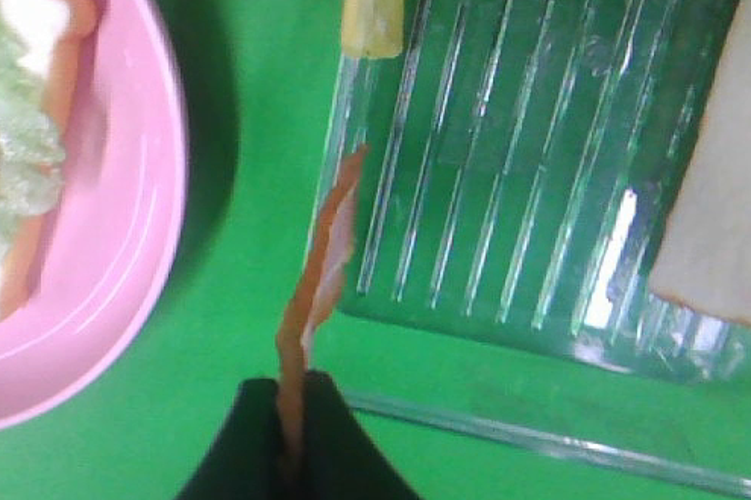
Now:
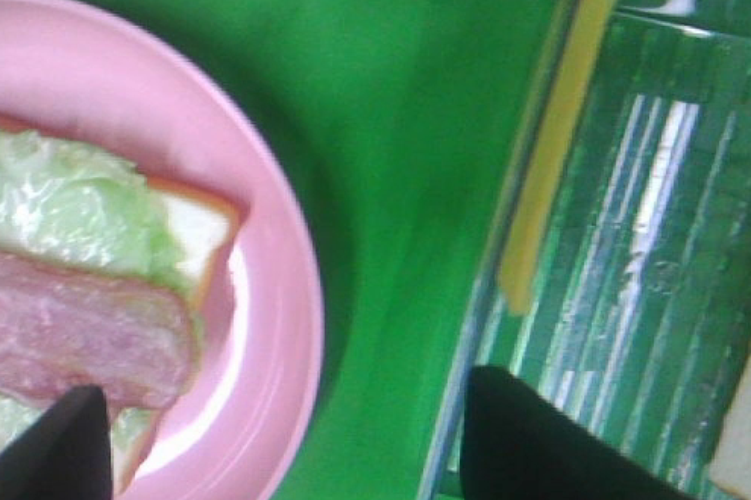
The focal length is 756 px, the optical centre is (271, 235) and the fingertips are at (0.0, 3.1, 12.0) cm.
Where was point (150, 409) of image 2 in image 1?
[11, 226]
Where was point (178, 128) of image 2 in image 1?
out of view
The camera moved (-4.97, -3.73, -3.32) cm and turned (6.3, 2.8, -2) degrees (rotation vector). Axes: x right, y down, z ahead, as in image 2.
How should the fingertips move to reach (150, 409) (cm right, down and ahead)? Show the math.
Same point in image 1: (11, 226)
Lens distortion: small
Without the rotation = (11, 226) rotated by (-6.3, -2.8, 2) degrees = (-33, 300)
Shift in x = -33 - 150 = -183 px
Pixels from centre = -33 - 271 = -304 px
Depth = (focal length · move right - pixels from centre · move ahead) / shift = (756 · (-4.97) - (-304) · (-3.32)) / (-183) = (-3757.32 - 1009.28) / (-183) = -4766.6 / (-183) = 26.0 cm
Right of the camera = (x - centre x) · depth / focal length = (150 - 271) · 26.0 / 756 = -4.2 cm
Down from the camera = (y - centre y) · depth / focal length = (409 - 235) · 26.0 / 756 = 6.0 cm
Offset = (right, down, depth) - fingertips = (-4.2, 6.0, 26.0) - (0.0, 3.1, 12.0) = (-4.2, 2.9, 14.0) cm
If I closed now, would that point be between the fingertips? no
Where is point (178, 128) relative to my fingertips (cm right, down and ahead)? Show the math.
Same point in image 1: out of view, so can't triangulate
Estimated depth ≈ 25.7 cm
Right of the camera = (x - centre x) · depth / focal length = (178 - 271) · 25.7 / 756 = -3.2 cm
Down from the camera = (y - centre y) · depth / focal length = (128 - 235) · 25.7 / 756 = -3.6 cm
Offset = (right, down, depth) - fingertips = (-3.2, -3.6, 25.7) - (0.0, 3.1, 12.0) = (-3.2, -6.7, 13.7) cm
If I closed now, would that point be between the fingertips? no
